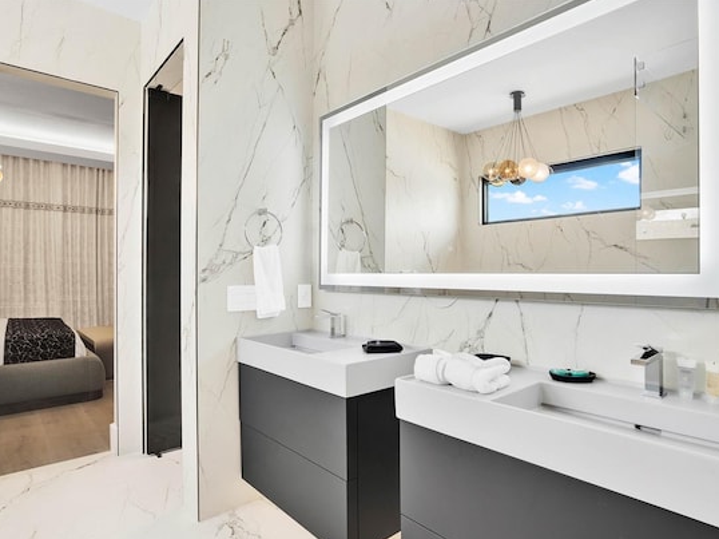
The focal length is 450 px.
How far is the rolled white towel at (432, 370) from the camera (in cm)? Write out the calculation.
Edges: (413, 368), (445, 368)
Physical span ≈ 9.6 cm
Apparent span = 445 - 413 = 32 px
Depth = focal length × physical span / apparent span = 450 × 9.6 / 32 = 135.0 cm
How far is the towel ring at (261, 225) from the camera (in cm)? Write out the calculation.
Edges: (262, 207), (262, 246)
Physical span ≈ 19.8 cm
Apparent span = 246 - 207 = 39 px
Depth = focal length × physical span / apparent span = 450 × 19.8 / 39 = 228.5 cm
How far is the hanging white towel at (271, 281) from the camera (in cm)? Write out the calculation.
Edges: (266, 245), (271, 317)
Physical span ≈ 36.7 cm
Apparent span = √((271 - 266)² + (317 - 245)²) = 72 px
Depth = focal length × physical span / apparent span = 450 × 36.7 / 72 = 229.4 cm
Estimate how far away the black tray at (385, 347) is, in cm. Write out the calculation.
Edges: (361, 347), (403, 346)
Physical span ≈ 16.6 cm
Apparent span = √((403 - 361)² + (347 - 346)²) = 42 px
Depth = focal length × physical span / apparent span = 450 × 16.6 / 42 = 177.9 cm
